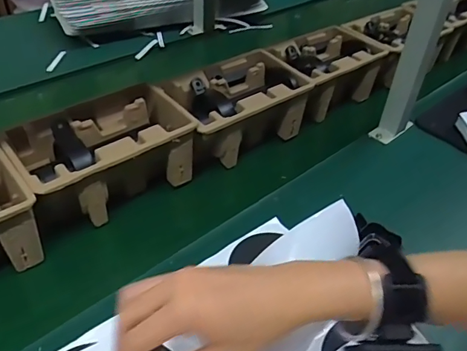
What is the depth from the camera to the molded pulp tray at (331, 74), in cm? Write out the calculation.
Edges: (267, 49), (388, 53)
Real size parallel to the image plane ≈ 23.2 cm
Size in the image = √((388 − 267)² + (53 − 49)²) = 121 px
Focal length ≈ 440 px
Distance from the camera = focal length × real size / size in the image = 440 × 23.2 / 121 = 84.4 cm
